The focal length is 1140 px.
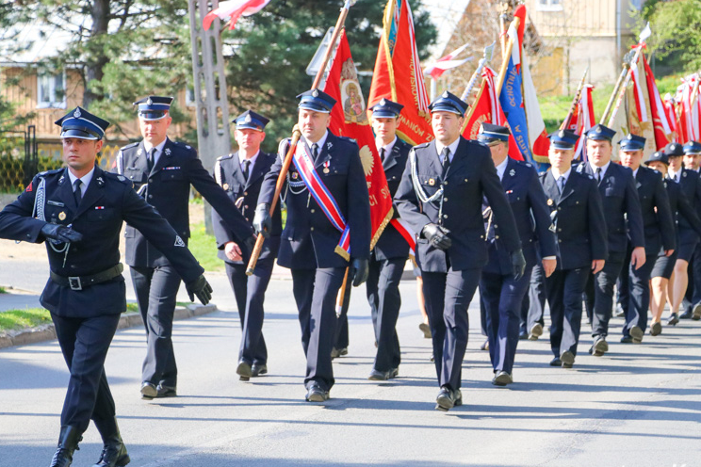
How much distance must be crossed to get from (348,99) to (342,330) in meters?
2.12

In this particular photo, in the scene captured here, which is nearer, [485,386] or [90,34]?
[485,386]

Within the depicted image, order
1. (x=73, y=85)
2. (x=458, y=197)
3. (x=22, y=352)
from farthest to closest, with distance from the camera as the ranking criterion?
(x=73, y=85)
(x=22, y=352)
(x=458, y=197)

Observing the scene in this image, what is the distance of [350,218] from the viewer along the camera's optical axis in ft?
26.6

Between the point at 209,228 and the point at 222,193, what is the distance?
15.3 metres

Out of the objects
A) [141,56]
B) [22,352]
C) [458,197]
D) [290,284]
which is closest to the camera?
[458,197]

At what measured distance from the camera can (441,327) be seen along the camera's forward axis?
8.13 metres

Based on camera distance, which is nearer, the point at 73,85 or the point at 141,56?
the point at 141,56

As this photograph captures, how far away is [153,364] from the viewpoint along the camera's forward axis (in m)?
8.20

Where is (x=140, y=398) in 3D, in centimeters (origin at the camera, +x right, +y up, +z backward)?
(-152, -120, -830)

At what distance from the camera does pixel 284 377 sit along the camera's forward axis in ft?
30.7

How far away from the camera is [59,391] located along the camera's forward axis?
8614 millimetres

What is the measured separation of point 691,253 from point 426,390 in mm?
5746

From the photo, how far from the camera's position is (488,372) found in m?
9.75

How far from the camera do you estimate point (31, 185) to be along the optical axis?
6.14 m

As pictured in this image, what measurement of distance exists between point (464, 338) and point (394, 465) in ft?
5.60

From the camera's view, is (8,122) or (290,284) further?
(8,122)

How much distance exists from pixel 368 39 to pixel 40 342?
17276mm

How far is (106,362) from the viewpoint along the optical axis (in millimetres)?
10035

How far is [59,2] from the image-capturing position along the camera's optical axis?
28.9m

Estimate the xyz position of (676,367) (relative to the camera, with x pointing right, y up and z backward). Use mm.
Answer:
(2902, -1194, -10115)

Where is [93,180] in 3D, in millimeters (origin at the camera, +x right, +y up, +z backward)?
(-1356, 281, -6052)

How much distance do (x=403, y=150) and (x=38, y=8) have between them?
22023mm
